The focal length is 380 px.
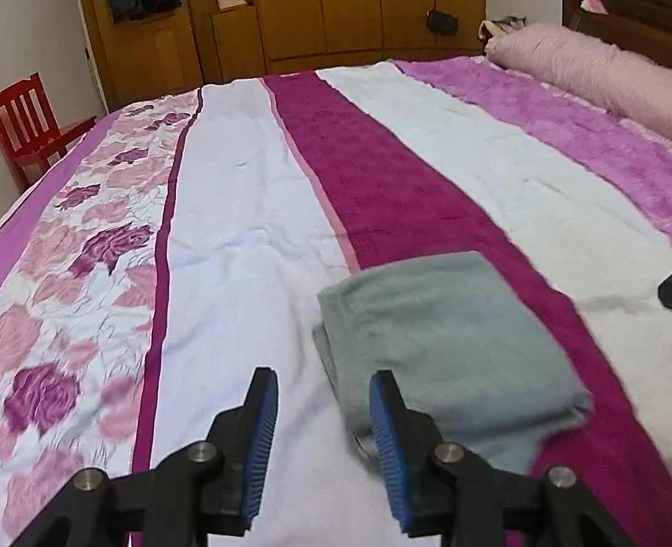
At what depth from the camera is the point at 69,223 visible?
0.49m

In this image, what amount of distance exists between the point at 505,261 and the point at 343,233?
18.1 centimetres

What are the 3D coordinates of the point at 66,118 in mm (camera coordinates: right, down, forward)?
(-1871, -1107, 2016)

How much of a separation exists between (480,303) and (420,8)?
2.67 meters

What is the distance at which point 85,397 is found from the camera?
10.53 inches

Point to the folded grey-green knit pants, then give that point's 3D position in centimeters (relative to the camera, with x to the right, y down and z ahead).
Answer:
(447,348), at (7.9, 5.2, 25.8)

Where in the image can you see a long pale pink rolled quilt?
[645,105]

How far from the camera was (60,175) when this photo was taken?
67.5 cm

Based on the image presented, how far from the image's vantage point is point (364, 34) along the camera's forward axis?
7.341 feet

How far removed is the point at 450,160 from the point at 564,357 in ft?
1.30

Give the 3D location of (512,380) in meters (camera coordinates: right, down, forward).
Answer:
(0.119, 0.071, 0.229)

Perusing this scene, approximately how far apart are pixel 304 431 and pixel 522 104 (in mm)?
913

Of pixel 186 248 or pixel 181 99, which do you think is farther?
pixel 181 99

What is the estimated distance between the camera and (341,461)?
0.770ft

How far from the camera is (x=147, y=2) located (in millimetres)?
2040

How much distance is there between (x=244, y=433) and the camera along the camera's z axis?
0.08 m

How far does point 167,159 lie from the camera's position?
63.4 centimetres

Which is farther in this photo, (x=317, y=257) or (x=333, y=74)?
(x=333, y=74)

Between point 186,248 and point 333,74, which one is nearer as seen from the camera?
point 186,248
